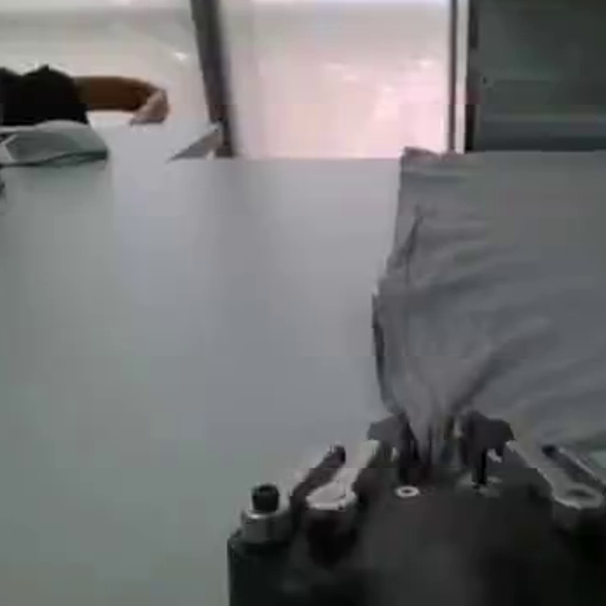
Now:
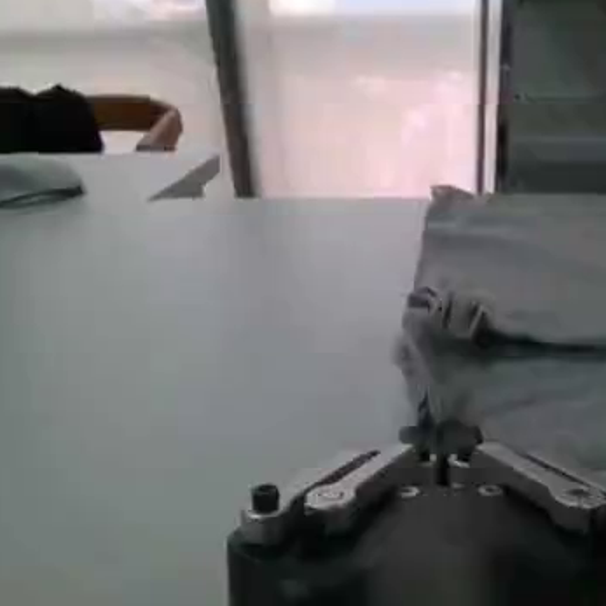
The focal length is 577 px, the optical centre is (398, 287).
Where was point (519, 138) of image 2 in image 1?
[485, 117]
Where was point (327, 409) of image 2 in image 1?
[339, 284]
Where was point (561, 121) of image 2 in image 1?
[522, 101]
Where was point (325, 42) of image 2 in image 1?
[303, 27]
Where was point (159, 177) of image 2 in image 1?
[173, 142]
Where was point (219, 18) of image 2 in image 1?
[201, 2]
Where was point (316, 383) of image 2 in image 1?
[330, 271]
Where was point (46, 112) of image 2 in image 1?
[33, 92]
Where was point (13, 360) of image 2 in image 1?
[99, 263]
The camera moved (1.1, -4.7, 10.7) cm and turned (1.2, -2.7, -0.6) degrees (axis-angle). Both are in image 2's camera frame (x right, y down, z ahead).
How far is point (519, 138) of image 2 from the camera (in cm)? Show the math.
In image 1: (485, 117)
Lens distortion: small
With the camera's turn undone = (485, 117) rotated by (-1.2, 2.7, 0.6) degrees = (514, 130)
Disparity in y = 130 - 138 = -8 px, too small to triangulate
Depth by eye ~ 99.7 cm
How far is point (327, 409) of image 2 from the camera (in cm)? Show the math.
In image 1: (339, 284)
Lens distortion: small
With the camera's turn undone = (339, 284) rotated by (-1.2, 2.7, 0.6) degrees = (366, 296)
Disparity in y = 296 - 409 = -113 px
Pixels from centre = 296 - 287 = 9 px
Depth = (focal length * move down - pixels from centre * move ahead) / disparity = (577 * (-4.7) - 9 * 10.7) / (-113) = (-2711.9 - 96.3) / (-113) = -2808.2 / (-113) = 24.9 cm
